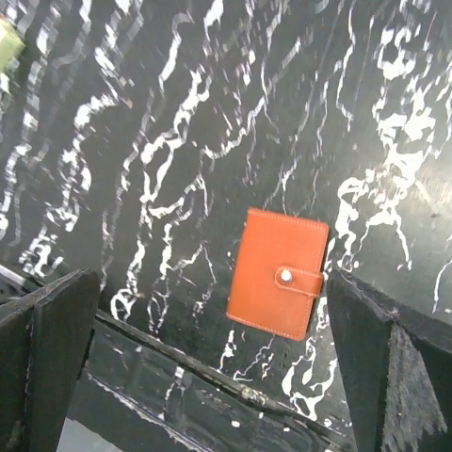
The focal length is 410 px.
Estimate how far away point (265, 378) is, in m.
0.383
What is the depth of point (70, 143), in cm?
48.8
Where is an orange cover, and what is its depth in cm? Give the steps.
Position in the image: (276, 286)
Edge pixels: (265, 331), (292, 217)
Size in pixels = sqrt((292 - 265)^2 + (331 - 217)^2) = 117 px
True size ≈ 10.4 cm
Distance from the camera = focal length * true size / size in pixels = 410 * 10.4 / 117 = 36.4 cm
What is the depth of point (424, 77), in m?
0.339
